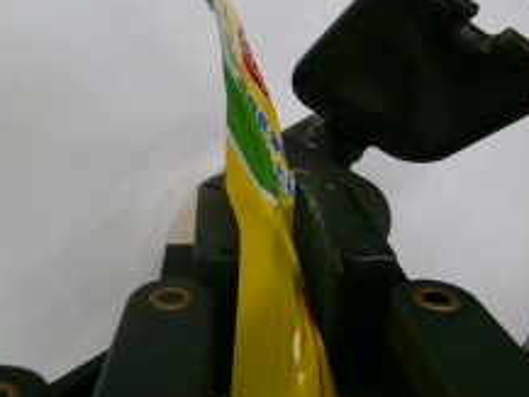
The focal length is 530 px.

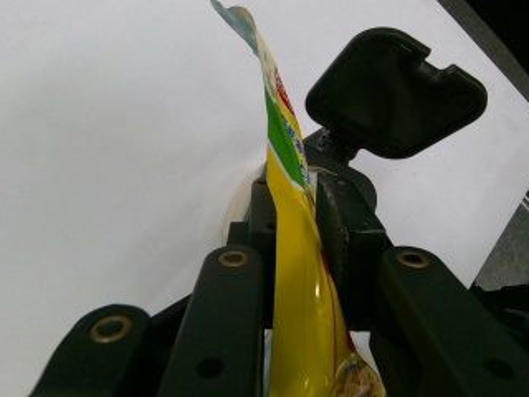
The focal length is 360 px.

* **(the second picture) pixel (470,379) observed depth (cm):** 4.8
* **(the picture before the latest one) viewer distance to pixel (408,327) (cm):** 7.3
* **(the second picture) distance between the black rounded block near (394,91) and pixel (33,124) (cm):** 23.6
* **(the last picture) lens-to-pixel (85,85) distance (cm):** 26.2
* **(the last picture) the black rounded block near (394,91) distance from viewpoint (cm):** 17.4
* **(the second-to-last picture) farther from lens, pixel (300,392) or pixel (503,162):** pixel (503,162)
